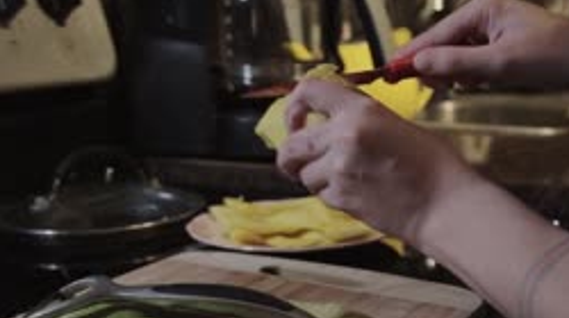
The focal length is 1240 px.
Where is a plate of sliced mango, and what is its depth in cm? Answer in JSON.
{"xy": [281, 226], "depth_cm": 109.5}
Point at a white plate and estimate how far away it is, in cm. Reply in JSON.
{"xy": [221, 241], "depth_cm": 107.3}
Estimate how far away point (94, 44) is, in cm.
126.0
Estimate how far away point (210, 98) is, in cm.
131.6
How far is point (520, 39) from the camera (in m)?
0.916
